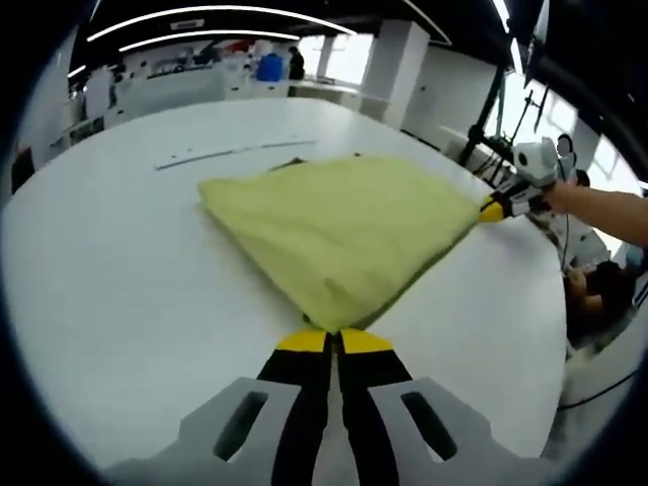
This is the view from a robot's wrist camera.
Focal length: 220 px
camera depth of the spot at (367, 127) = 60.6 cm
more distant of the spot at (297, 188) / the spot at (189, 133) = The spot at (189, 133)
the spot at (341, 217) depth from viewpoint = 20.2 cm
